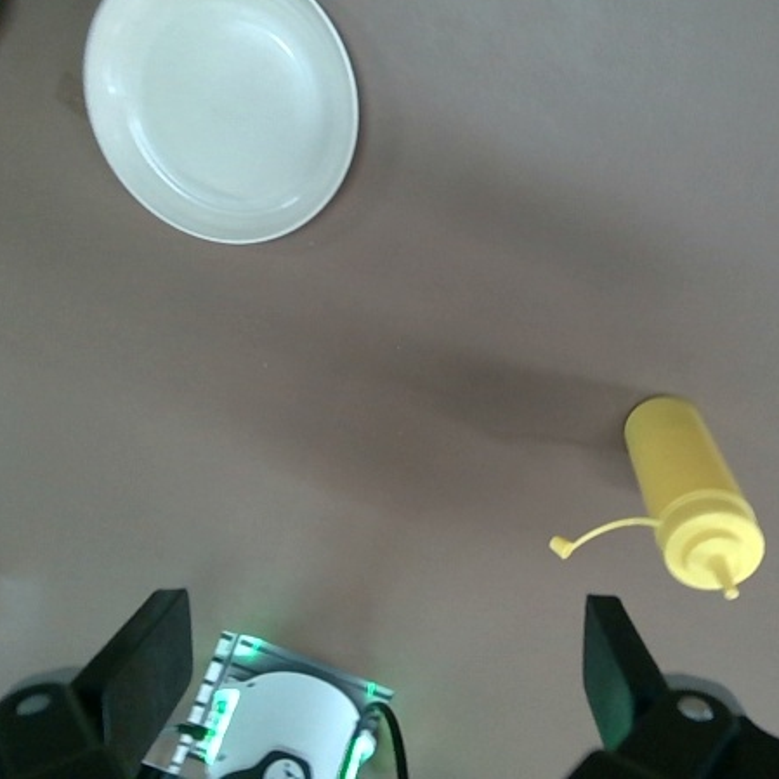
1. In order to align with the cream plate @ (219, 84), should the arm translate left or right?
Left
2. Find the distance between the cream plate and the camera.
491 millimeters
3. how far is the cream plate off the gripper line vertically in the hand cam
227 millimeters up
